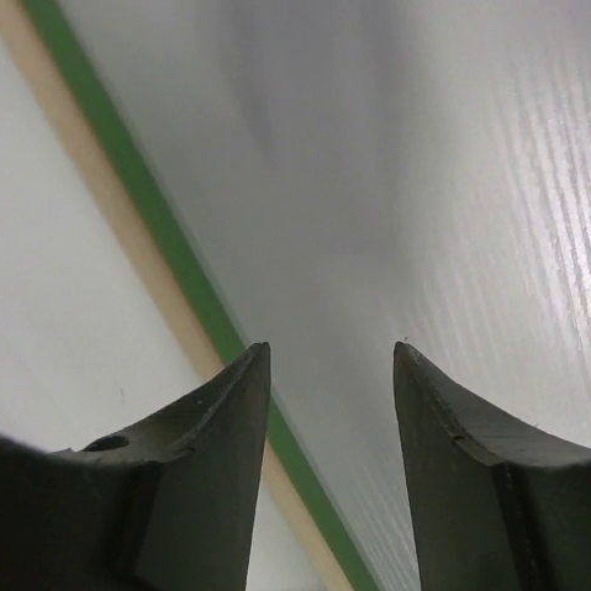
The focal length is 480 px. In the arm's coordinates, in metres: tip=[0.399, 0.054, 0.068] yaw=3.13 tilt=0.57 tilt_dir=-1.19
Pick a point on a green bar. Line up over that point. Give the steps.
Green bar: pixel (349, 555)
Going straight down, the gripper lands at: (363, 295)
Error right in the image ≈ -0.006 m
Error up in the image ≈ -0.148 m
Image right, in the arm's axes = (cos(yaw), sin(yaw)) = (cos(3.13), sin(3.13)) = (-1.000, 0.012)
Image up, in the arm's axes = (-sin(yaw), cos(yaw)) = (-0.012, -1.000)
Move = error right × image right + error up × image up = -0.006 × (-1.000, 0.012) + (-0.148) × (-0.012, -1.000) = (0.008, 0.148) m
Goal = tip + move = (0.399, 0.054) + (0.008, 0.148) = (0.407, 0.202) m
Distance to move = √(0.008² + 0.148²) = 0.148 m
Lined up already (within 0.02 m)? 0.148 ≥ 0.02, so no
